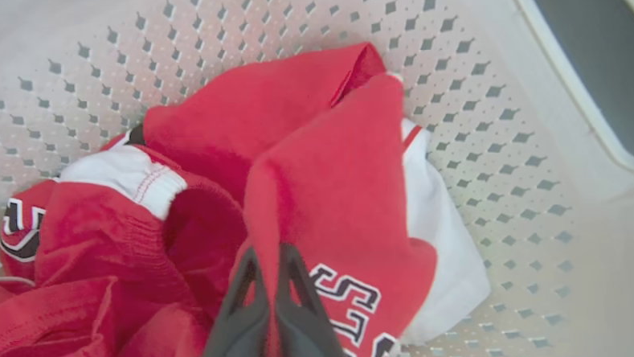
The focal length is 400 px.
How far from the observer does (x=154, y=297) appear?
0.557ft

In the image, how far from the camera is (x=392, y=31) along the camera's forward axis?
20.5cm

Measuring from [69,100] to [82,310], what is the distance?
0.09 m

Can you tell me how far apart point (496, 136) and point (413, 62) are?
0.181 feet

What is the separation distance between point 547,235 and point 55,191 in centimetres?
22.7

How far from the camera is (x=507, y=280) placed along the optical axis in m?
0.21

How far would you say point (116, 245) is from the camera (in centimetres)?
16.3

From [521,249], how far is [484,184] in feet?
0.12

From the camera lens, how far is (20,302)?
0.475ft

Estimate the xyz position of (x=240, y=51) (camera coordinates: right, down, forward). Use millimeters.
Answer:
(-40, -66, 206)

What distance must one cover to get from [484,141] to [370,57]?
0.233ft

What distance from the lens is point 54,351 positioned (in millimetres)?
137

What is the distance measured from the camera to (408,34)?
20.2cm

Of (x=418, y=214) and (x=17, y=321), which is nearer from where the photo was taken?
(x=17, y=321)

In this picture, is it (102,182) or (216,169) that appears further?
(216,169)

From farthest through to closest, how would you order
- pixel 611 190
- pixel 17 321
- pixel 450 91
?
pixel 450 91, pixel 611 190, pixel 17 321

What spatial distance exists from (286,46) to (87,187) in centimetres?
12.4

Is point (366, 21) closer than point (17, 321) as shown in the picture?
No

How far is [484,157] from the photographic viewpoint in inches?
8.20

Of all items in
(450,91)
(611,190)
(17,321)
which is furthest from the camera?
(450,91)

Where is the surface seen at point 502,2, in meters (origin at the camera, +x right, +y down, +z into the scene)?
(0.073, -0.069, 0.165)

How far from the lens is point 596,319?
164mm

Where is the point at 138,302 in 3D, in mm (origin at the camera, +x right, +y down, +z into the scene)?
(-79, 55, 165)
